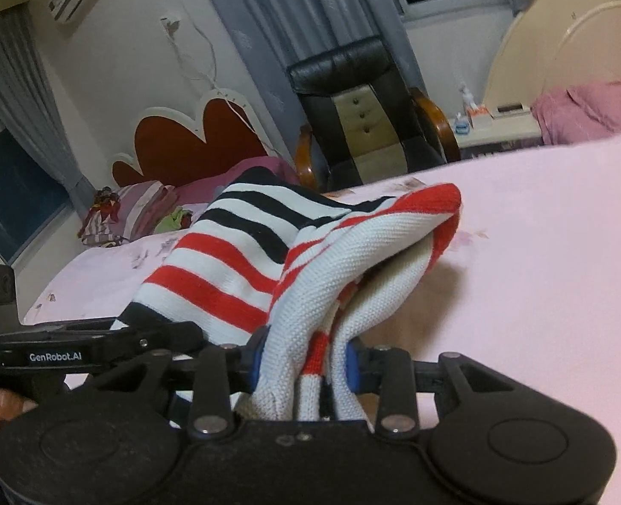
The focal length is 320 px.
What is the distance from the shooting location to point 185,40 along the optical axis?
1402 mm

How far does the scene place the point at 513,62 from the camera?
1039mm

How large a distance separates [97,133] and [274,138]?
151.2 centimetres

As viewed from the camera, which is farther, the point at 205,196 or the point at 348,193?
the point at 205,196

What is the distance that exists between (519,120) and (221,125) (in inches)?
60.78

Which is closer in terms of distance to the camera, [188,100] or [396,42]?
[396,42]

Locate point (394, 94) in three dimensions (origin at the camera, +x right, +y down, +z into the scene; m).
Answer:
(0.346, -0.654, 1.173)

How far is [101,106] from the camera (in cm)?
178.3

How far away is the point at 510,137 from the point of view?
1.060 m

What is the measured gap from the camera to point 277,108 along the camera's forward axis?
1.476 m

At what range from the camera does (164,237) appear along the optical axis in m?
0.594

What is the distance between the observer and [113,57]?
59.67 inches

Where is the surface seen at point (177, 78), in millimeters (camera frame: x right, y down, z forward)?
(-780, -1035, 1570)

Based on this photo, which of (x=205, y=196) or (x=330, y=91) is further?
(x=205, y=196)

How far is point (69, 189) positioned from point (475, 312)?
8.234ft

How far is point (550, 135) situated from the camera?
37.58 inches

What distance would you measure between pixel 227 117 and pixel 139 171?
886 mm

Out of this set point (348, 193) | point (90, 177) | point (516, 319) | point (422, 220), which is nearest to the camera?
point (422, 220)

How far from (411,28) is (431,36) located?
0.332ft

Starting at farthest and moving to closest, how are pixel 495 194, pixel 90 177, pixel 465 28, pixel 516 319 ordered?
1. pixel 90 177
2. pixel 465 28
3. pixel 495 194
4. pixel 516 319

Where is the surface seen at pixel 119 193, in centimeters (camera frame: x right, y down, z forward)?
(-118.6, -37.6, 171.0)

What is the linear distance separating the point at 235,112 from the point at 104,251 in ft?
3.756

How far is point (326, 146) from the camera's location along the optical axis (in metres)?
1.305
